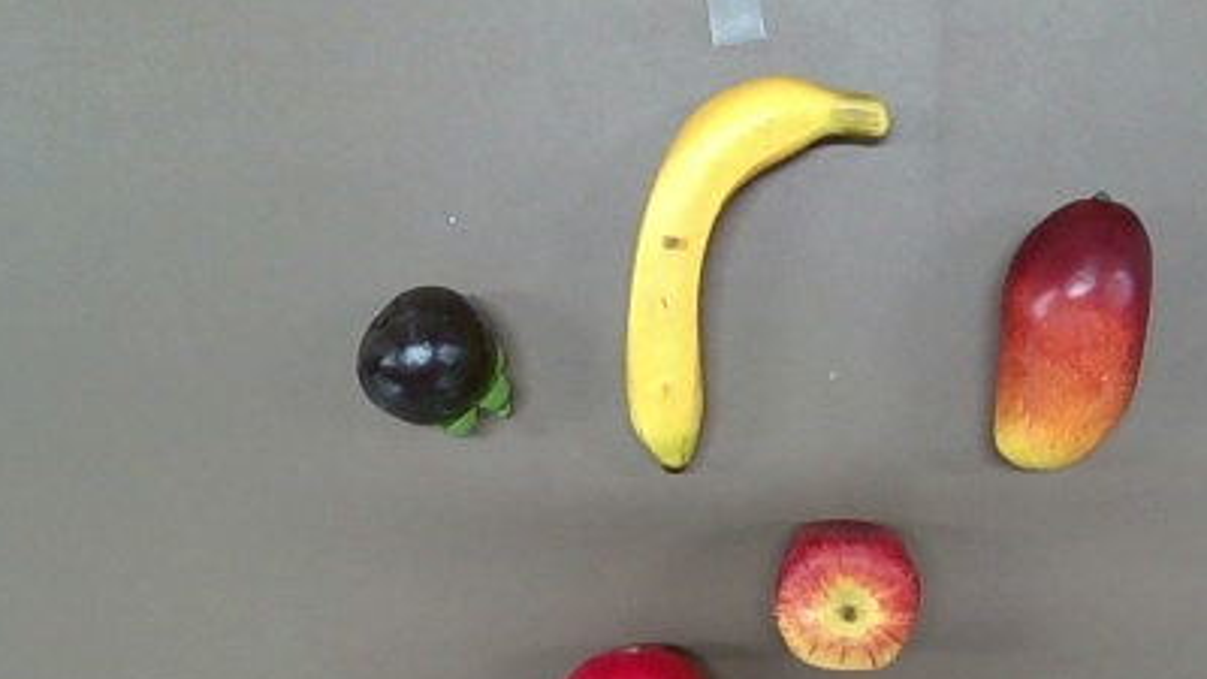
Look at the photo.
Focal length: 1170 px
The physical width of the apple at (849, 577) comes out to 6.3cm.
